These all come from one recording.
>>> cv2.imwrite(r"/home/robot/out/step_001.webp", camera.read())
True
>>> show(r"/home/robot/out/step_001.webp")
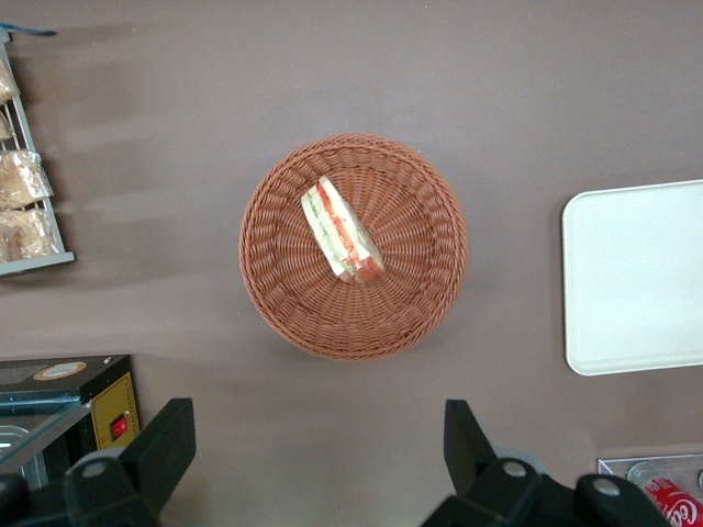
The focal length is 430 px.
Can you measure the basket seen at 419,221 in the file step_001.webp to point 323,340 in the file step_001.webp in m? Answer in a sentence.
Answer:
The distance separating the basket seen at 419,221 in the file step_001.webp and point 323,340 in the file step_001.webp is roughly 0.209m.
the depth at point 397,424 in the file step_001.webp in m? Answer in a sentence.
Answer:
Looking through the camera, point 397,424 in the file step_001.webp is about 0.644m away.
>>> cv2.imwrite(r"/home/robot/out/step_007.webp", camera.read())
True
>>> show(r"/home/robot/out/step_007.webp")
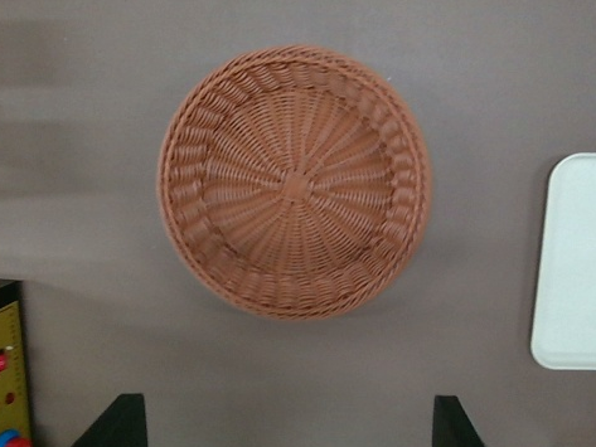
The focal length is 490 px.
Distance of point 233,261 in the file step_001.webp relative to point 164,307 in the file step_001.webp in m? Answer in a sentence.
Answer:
Measured in 3D, the distance from point 164,307 in the file step_001.webp to point 233,261 in the file step_001.webp is 0.125m.
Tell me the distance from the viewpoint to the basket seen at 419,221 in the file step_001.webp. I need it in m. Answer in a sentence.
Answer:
Judging by eye, the basket seen at 419,221 in the file step_001.webp is 0.580m from the camera.
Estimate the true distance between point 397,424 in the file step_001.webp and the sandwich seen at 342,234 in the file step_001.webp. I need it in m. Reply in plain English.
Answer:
Straight-line distance, point 397,424 in the file step_001.webp to the sandwich seen at 342,234 in the file step_001.webp: 0.325m.
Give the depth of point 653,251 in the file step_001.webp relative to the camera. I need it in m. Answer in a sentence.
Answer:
Seen from the camera, point 653,251 in the file step_001.webp lies at a depth of 0.592m.
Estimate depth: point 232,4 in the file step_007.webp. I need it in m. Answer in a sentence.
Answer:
The camera sees point 232,4 in the file step_007.webp at a depth of 0.551m.
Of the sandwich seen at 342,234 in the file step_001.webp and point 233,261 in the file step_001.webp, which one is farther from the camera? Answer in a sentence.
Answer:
Measured from the camera, the farther of point 233,261 in the file step_001.webp and the sandwich seen at 342,234 in the file step_001.webp is point 233,261 in the file step_001.webp.
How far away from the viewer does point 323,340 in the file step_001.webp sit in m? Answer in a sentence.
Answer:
From the lens, point 323,340 in the file step_001.webp is about 0.582m away.
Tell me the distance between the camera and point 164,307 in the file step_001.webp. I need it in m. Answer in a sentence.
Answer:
The estimated depth of point 164,307 in the file step_001.webp from the camera is 0.622m.
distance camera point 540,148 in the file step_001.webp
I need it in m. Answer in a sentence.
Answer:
Along the camera's viewing axis, point 540,148 in the file step_001.webp is 0.575m out.
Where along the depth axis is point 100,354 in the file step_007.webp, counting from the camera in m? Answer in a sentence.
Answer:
The distance between the lens and point 100,354 in the file step_007.webp is 0.641m.
